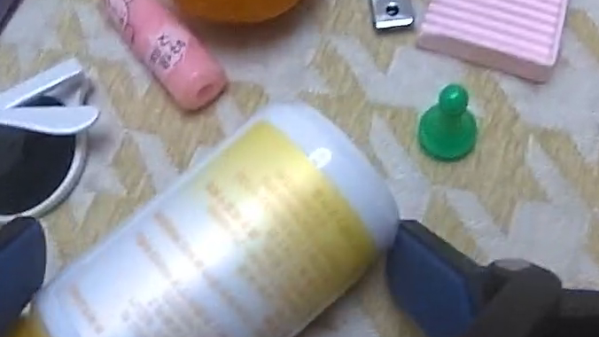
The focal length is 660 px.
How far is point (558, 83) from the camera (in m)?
0.177
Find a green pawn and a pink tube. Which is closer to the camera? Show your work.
Green pawn: at (447, 130), depth ≈ 16.8 cm
Pink tube: at (137, 14), depth ≈ 20.2 cm
Comparison: 16.8 < 20.2
Answer: green pawn
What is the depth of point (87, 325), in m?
0.114
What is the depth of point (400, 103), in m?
0.185
